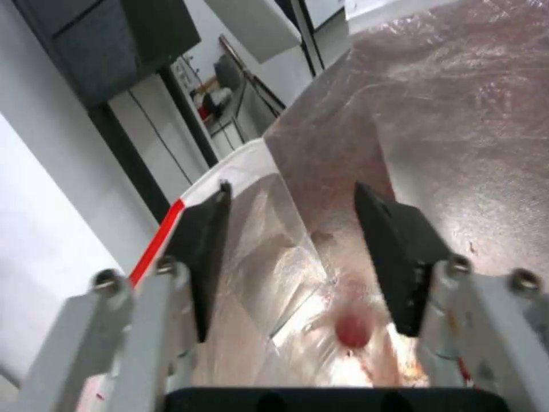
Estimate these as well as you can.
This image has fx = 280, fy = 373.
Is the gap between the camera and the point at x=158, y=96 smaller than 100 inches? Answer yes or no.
yes
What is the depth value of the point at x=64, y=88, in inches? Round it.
30 inches
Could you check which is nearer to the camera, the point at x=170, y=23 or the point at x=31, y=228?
the point at x=31, y=228
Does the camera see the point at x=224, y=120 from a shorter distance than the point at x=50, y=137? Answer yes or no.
no
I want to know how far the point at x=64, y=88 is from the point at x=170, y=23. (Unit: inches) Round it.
18 inches
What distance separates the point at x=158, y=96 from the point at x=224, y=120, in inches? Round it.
25 inches
